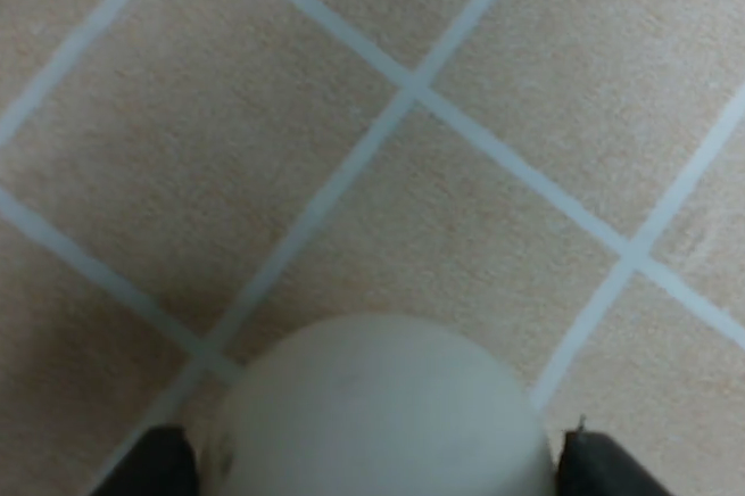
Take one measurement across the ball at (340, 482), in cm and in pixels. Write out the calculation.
Physical size ≈ 3.7 cm
Edges: (201, 482), (554, 482)
Apparent size = 554 − 201 = 353 px
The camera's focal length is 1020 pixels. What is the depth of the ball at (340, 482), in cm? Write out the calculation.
Depth = focal length × physical size / apparent size = 1020 × 3.7 / 353 = 10.7 cm
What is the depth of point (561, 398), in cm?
13.8
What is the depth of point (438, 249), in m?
0.140
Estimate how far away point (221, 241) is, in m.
0.136
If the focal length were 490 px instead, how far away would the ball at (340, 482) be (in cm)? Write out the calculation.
Depth = focal length × physical size / apparent size = 490 × 3.7 / 353 = 5.1 cm
